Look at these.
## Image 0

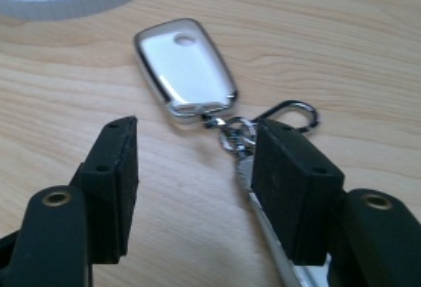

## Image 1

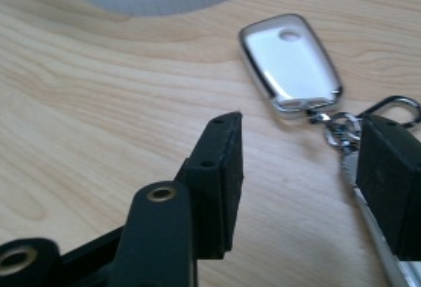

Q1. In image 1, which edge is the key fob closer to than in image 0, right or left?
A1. right

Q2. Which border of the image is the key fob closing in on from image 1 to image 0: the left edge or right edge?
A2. left edge

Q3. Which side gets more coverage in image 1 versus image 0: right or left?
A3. left

